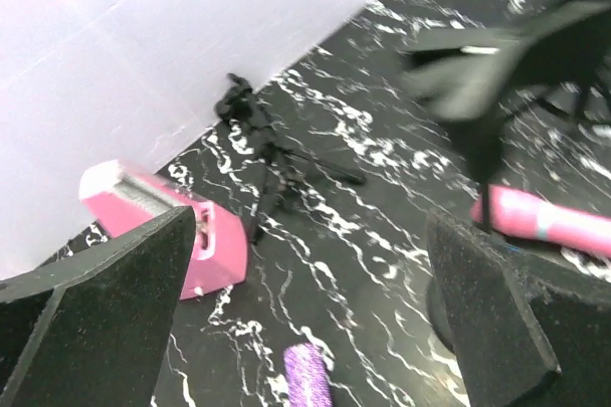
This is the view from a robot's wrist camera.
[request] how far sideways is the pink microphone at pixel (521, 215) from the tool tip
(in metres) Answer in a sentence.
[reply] The side-to-side move that centers the gripper on the pink microphone at pixel (521, 215) is 0.200 metres right.
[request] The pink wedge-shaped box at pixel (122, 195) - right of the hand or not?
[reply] No.
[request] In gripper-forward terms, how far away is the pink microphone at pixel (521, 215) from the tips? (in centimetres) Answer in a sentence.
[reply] Only counting the approach direction, the pink microphone at pixel (521, 215) is forward of the fingertip plane by 12.5 centimetres.
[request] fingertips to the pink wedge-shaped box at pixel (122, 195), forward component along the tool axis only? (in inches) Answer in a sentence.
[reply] The fingertips would come level with the pink wedge-shaped box at pixel (122, 195) after a forward move of 5.3 inches.
